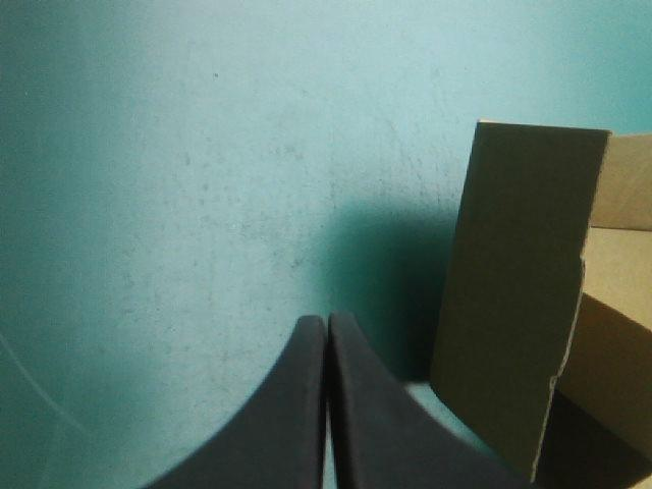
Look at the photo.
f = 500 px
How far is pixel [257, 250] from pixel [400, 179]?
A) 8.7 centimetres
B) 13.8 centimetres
B)
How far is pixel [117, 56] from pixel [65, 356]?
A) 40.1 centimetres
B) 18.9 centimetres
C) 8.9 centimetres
B)
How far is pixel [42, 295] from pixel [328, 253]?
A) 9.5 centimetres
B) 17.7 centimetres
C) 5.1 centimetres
B)
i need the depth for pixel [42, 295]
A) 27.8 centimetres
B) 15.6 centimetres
A)
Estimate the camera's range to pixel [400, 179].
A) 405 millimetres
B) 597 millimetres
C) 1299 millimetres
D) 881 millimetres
A)
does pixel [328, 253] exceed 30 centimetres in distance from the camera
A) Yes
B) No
A)
